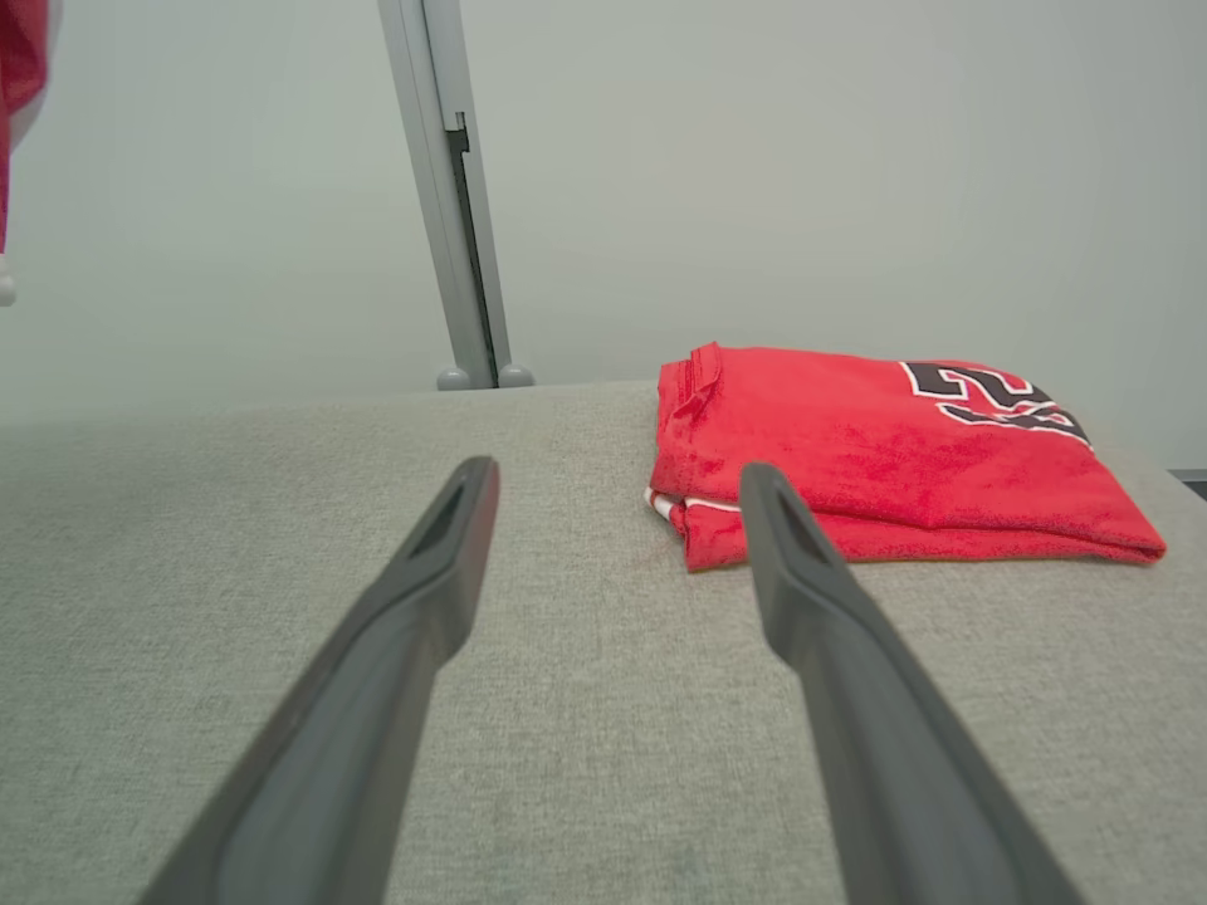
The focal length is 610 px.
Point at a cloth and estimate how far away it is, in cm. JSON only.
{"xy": [941, 466], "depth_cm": 26.9}
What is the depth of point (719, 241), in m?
0.616
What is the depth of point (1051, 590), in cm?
23.4
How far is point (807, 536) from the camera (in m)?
0.090
